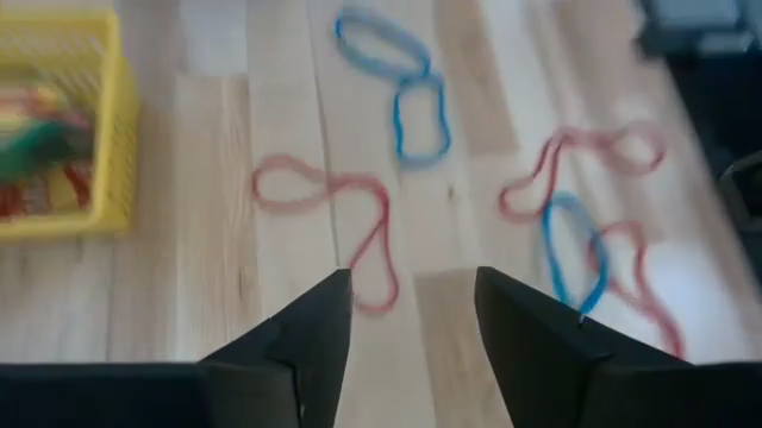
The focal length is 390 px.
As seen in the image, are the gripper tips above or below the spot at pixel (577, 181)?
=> In the image, the gripper tips are below the spot at pixel (577, 181).
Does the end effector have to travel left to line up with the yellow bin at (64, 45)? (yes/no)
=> Yes.
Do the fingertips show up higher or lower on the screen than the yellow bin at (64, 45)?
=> In the picture, the fingertips appear lower than the yellow bin at (64, 45).
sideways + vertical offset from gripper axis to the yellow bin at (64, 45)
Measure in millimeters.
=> Move 176 mm left and 72 mm up.
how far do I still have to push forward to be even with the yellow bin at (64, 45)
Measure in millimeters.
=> About 120 mm along the axis.
